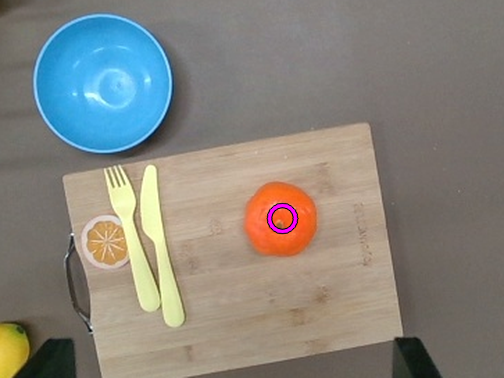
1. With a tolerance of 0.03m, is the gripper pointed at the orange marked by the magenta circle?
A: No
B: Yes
A
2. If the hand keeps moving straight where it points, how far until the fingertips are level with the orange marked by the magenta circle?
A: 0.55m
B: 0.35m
B
